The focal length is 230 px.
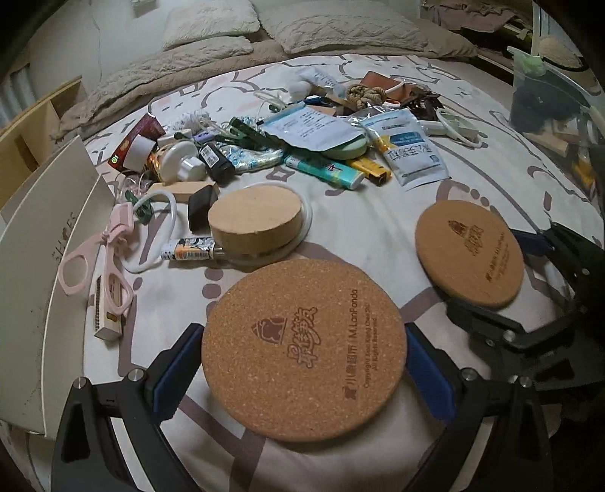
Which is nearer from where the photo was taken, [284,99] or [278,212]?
[278,212]

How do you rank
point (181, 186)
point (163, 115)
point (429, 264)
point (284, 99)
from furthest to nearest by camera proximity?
point (163, 115) → point (284, 99) → point (181, 186) → point (429, 264)

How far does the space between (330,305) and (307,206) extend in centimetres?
9.5

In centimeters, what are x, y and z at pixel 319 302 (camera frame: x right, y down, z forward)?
(0.9, 2.0, 10.9)

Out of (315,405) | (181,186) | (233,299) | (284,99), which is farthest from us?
(284,99)

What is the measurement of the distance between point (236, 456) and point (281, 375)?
6.3 cm

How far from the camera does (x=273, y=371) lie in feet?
0.29

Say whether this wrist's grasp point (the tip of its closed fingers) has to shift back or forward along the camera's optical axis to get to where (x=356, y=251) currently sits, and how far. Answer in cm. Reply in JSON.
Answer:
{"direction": "forward", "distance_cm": 2.2}

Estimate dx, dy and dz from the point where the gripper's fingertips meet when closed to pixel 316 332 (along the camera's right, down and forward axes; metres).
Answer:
(0.007, -0.003, -0.031)

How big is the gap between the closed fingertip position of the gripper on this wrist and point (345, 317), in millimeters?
35

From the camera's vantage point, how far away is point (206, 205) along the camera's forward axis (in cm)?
16.8

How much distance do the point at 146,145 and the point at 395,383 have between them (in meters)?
0.32

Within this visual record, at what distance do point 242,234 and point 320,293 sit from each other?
0.197 ft

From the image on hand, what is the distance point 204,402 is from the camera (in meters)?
0.11

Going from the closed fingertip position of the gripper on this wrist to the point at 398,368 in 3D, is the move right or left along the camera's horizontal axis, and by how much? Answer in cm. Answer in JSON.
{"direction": "right", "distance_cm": 4.2}

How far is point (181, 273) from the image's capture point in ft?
0.52

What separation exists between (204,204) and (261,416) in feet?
0.50

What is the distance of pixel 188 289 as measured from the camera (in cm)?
15.1

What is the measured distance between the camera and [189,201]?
0.17 metres

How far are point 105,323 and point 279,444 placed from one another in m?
0.14

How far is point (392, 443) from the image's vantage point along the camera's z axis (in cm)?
8.6

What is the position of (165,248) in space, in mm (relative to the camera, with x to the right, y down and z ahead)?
(-104, -10, 156)

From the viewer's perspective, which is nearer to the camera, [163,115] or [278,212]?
[278,212]

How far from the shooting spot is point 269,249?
0.15 m

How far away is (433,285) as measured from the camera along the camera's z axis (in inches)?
5.23

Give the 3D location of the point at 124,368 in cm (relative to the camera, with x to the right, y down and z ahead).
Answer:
(-12.6, 7.7, 11.9)

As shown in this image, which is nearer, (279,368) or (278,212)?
(279,368)
